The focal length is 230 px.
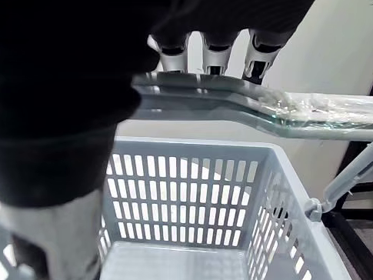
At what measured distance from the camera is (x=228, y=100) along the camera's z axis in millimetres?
98

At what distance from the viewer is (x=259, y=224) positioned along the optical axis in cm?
32.8

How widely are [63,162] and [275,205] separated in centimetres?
26.9

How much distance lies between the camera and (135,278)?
345mm

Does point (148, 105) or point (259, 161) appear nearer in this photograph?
point (148, 105)

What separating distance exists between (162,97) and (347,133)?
81 millimetres

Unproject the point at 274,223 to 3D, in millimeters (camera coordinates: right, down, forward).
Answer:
(103, 98, 279)

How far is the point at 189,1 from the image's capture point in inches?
2.45

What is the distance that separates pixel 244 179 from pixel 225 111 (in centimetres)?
24.9

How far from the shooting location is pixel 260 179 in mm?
325

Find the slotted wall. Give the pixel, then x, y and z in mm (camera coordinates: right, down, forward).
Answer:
(189, 200), at (4, 90, 348)

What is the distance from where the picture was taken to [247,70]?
0.504 feet

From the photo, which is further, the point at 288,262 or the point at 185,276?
the point at 185,276

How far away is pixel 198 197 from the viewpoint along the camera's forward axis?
0.345 m

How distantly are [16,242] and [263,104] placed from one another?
0.100 m

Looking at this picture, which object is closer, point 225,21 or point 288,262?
point 225,21

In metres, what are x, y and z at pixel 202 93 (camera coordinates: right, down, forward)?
(0.007, -0.019, 0.096)

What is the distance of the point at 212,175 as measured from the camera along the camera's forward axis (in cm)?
32.9
